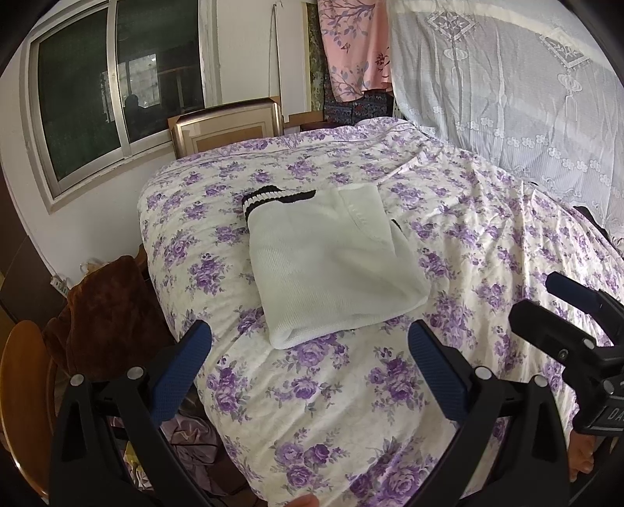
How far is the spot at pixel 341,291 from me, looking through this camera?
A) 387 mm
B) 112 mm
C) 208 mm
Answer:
C
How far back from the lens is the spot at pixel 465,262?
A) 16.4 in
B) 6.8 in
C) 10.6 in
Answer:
C
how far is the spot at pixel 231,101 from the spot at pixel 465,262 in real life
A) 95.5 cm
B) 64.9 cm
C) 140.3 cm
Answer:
C
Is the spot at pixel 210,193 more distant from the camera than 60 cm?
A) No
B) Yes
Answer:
A
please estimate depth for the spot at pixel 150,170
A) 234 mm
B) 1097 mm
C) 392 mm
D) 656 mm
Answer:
B
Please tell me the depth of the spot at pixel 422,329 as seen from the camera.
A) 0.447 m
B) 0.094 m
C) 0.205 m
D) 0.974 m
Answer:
B
